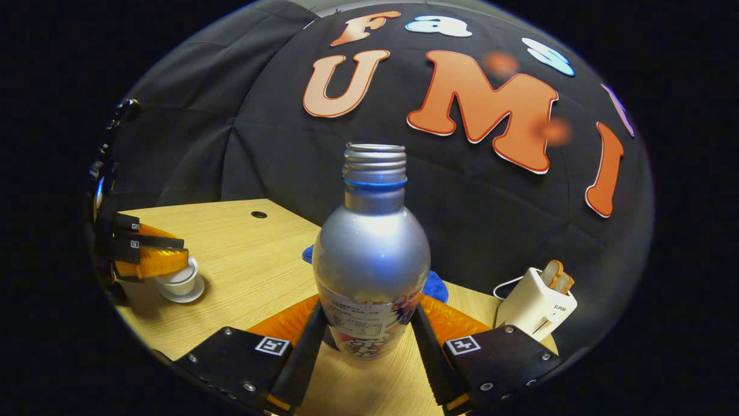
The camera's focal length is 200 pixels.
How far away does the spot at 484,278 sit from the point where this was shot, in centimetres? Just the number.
34.1
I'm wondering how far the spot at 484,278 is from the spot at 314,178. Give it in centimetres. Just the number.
49.8
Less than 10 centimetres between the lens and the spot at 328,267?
Yes
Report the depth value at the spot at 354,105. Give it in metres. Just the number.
0.380
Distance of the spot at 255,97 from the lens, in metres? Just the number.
0.462
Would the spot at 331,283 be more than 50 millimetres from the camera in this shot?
Yes
